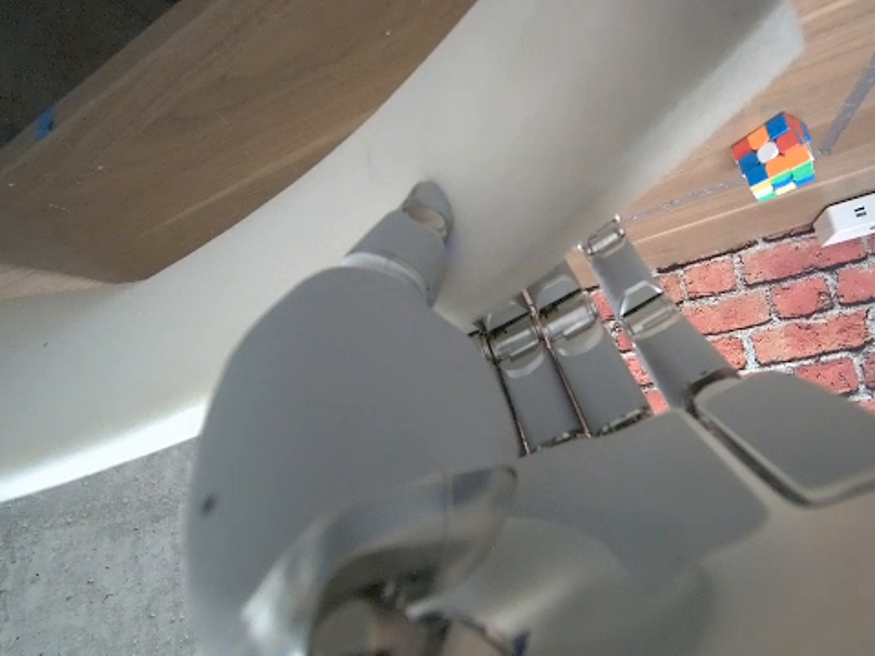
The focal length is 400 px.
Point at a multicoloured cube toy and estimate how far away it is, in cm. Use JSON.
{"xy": [773, 152], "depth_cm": 41.7}
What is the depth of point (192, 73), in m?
0.270
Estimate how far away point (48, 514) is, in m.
0.710
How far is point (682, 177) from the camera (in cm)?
50.1
